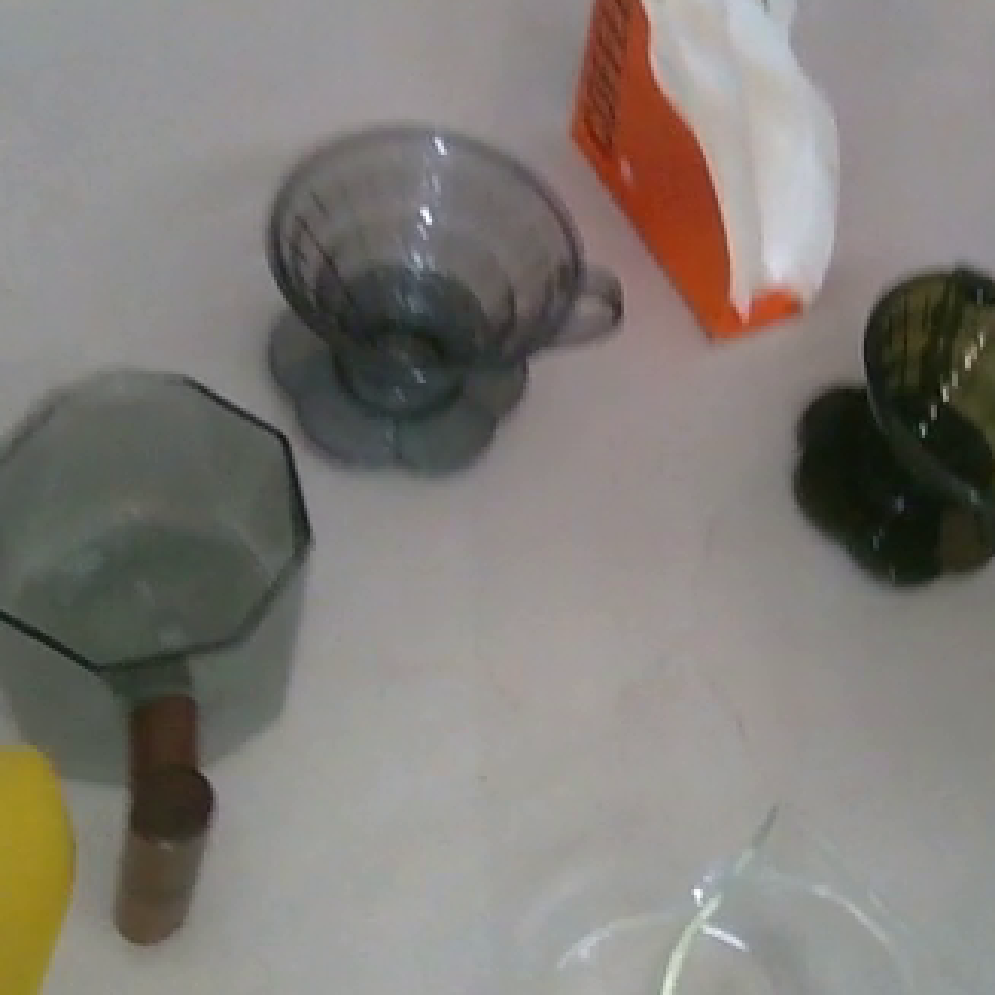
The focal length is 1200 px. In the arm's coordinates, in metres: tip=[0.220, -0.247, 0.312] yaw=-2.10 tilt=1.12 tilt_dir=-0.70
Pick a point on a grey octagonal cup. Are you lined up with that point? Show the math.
Grey octagonal cup: at (138, 561)
Where the gripper would land if lowered straight down: below the picture
Error right in the picture ≈ -0.079 m
Error up in the picture ≈ 0.155 m
Picture right, in the arm's axes = (cos(yaw), sin(yaw)) = (cos(-2.10), sin(-2.10)) = (-0.505, -0.863)
Picture up, in the arm's axes = (-sin(yaw), cos(yaw)) = (0.863, -0.505)
Move = error right × picture right + error up × picture up = -0.079 × (-0.505, -0.863) + 0.155 × (0.863, -0.505) = (0.174, -0.010) m
Target = tip + move = (0.220, -0.247) + (0.174, -0.010) = (0.394, -0.257) m
Length of the move = √(0.174² + (-0.010)²) = 0.174 m
Lined up (within 0.02 m)? 0.174 ≥ 0.02, so no
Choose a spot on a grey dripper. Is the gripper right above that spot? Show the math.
Grey dripper: at (403, 275)
Where the gripper would land if lowered straight down: below the picture
Error right in the picture ≈ -0.012 m
Error up in the picture ≈ 0.258 m
Picture right, in the arm's axes = (cos(yaw), sin(yaw)) = (cos(-2.10), sin(-2.10)) = (-0.505, -0.863)
Picture up, in the arm's axes = (-sin(yaw), cos(yaw)) = (0.863, -0.505)
Move = error right × picture right + error up × picture up = -0.012 × (-0.505, -0.863) + 0.258 × (0.863, -0.505) = (0.229, -0.120) m
Target = tip + move = (0.220, -0.247) + (0.229, -0.120) = (0.449, -0.367) m
Length of the move = √(0.229² + (-0.120)²) = 0.259 m
Lined up (within 0.02 m)? 0.259 ≥ 0.02, so no
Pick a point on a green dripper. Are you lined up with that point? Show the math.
Green dripper: at (981, 394)
Where the gripper would land if lowered straight down: below the picture
Error right in the picture ≈ 0.224 m
Error up in the picture ≈ 0.255 m
Picture right, in the arm's axes = (cos(yaw), sin(yaw)) = (cos(-2.10), sin(-2.10)) = (-0.505, -0.863)
Picture up, in the arm's axes = (-sin(yaw), cos(yaw)) = (0.863, -0.505)
Move = error right × picture right + error up × picture up = 0.224 × (-0.505, -0.863) + 0.255 × (0.863, -0.505) = (0.107, -0.322) m
Target = tip + move = (0.220, -0.247) + (0.107, -0.322) = (0.327, -0.569) m
Length of the move = √(0.107² + (-0.322)²) = 0.339 m
Lined up (within 0.02 m)? 0.339 ≥ 0.02, so no
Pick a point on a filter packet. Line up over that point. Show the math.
Filter packet: at (701, 120)
Where the gripper would land if lowered straight down: below the picture
Error right in the picture ≈ 0.086 m
Error up in the picture ≈ 0.322 m
Picture right, in the arm's axes = (cos(yaw), sin(yaw)) = (cos(-2.10), sin(-2.10)) = (-0.505, -0.863)
Picture up, in the arm's axes = (-sin(yaw), cos(yaw)) = (0.863, -0.505)
Move = error right × picture right + error up × picture up = 0.086 × (-0.505, -0.863) + 0.322 × (0.863, -0.505) = (0.234, -0.237) m
Target = tip + move = (0.220, -0.247) + (0.234, -0.237) = (0.454, -0.484) m
Length of the move = √(0.234² + (-0.237)²) = 0.333 m
Lined up before the move (within 0.02 m)? 0.333 ≥ 0.02, so no
